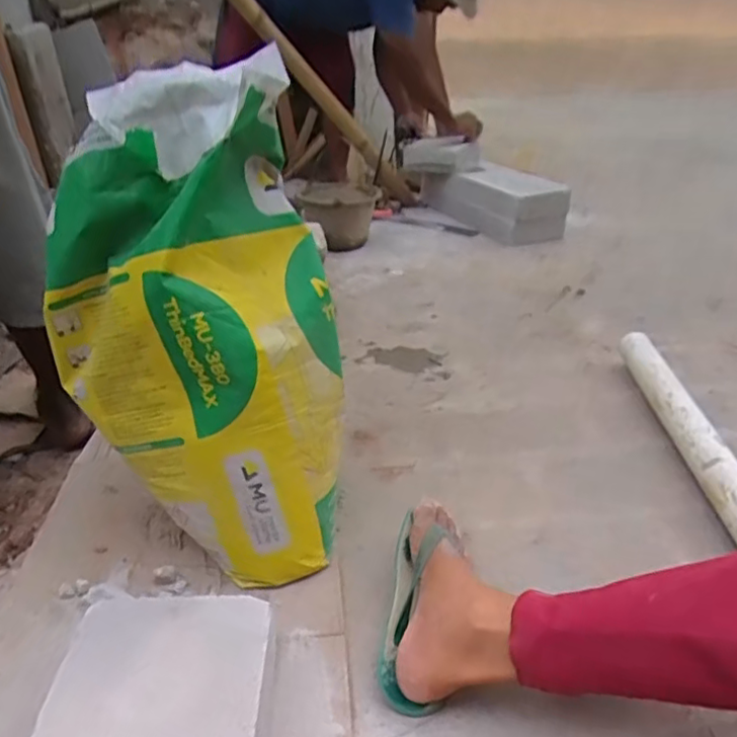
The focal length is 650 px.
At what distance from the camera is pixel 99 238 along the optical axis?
693 millimetres

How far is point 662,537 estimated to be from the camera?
0.817 metres

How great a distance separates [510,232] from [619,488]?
3.525 ft

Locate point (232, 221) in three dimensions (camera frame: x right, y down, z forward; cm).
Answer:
(-14.9, -16.2, 71.0)

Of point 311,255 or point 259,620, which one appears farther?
point 311,255

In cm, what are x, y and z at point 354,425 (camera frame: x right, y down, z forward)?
(-2.2, 9.2, 103.8)

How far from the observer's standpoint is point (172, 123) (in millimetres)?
677

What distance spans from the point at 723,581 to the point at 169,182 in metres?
0.649

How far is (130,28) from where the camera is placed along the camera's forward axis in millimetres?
1772

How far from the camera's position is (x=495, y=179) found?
5.849 feet

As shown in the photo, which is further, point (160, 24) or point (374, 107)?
point (374, 107)

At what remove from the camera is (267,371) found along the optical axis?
69.8cm

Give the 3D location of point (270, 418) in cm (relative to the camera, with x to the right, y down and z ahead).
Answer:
(-10.7, 5.5, 70.8)

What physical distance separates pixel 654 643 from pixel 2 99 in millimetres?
986

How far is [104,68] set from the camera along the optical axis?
174.7cm

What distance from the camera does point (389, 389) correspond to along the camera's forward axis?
1137 millimetres

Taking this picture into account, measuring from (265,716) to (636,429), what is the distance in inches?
27.02

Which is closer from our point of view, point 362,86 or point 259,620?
point 259,620

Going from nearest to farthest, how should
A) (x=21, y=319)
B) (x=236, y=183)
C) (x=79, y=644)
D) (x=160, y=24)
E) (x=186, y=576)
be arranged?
(x=79, y=644) → (x=236, y=183) → (x=186, y=576) → (x=21, y=319) → (x=160, y=24)

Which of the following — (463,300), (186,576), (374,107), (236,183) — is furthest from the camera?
(374,107)

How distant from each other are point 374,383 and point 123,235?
556mm

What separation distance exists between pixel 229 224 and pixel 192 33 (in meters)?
1.455

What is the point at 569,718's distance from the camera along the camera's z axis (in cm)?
62.8
